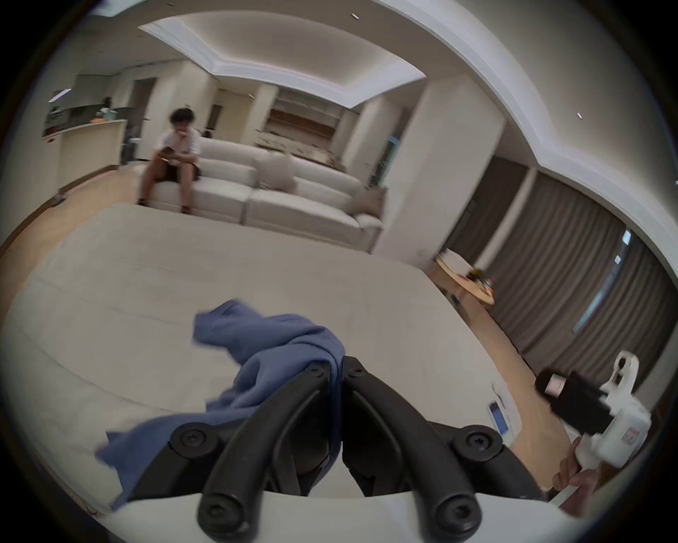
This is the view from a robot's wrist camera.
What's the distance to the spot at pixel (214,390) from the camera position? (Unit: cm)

30.0

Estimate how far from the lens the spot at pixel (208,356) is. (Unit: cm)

35.0

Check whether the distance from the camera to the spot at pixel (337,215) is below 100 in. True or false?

True.

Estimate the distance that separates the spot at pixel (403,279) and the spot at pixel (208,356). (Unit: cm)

94.2

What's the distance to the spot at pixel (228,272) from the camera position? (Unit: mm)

590

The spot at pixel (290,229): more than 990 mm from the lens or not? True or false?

True.

